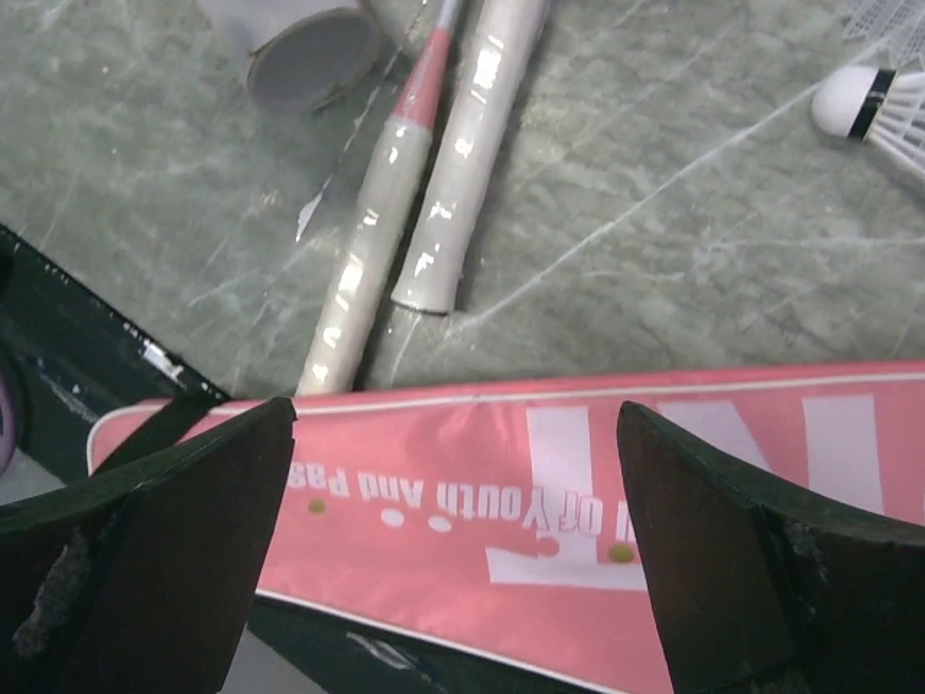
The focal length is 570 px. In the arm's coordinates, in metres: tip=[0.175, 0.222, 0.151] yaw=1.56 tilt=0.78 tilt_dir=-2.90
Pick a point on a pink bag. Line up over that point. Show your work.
Pink bag: pixel (578, 493)
Going straight down, the gripper lands at: (532, 345)
Error right in the picture ≈ 0.027 m
Error up in the picture ≈ -0.063 m
Picture right, in the arm's axes = (cos(yaw), sin(yaw)) = (cos(1.56), sin(1.56)) = (0.011, 1.000)
Picture up, in the arm's axes = (-sin(yaw), cos(yaw)) = (-1.000, 0.011)
Move = error right × picture right + error up × picture up = 0.027 × (0.011, 1.000) + (-0.063) × (-1.000, 0.011) = (0.063, 0.026) m
New position = tip + move = (0.175, 0.222) + (0.063, 0.026) = (0.238, 0.248) m
Distance to move = √(0.063² + 0.026²) = 0.068 m
Already lined up (within 0.02 m)? 0.068 ≥ 0.02, so no
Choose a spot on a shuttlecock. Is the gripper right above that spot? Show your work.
Shuttlecock: pixel (867, 106)
Going straight down, the gripper lands at: (532, 345)
Error right in the picture ≈ 0.133 m
Error up in the picture ≈ 0.101 m
Picture right, in the arm's axes = (cos(yaw), sin(yaw)) = (cos(1.56), sin(1.56)) = (0.011, 1.000)
Picture up, in the arm's axes = (-sin(yaw), cos(yaw)) = (-1.000, 0.011)
Move = error right × picture right + error up × picture up = 0.133 × (0.011, 1.000) + 0.101 × (-1.000, 0.011) = (-0.100, 0.134) m
New position = tip + move = (0.175, 0.222) + (-0.100, 0.134) = (0.075, 0.356) m
Distance to move = √((-0.100)² + 0.134²) = 0.167 m
Lined up (within 0.02 m)? 0.167 ≥ 0.02, so no
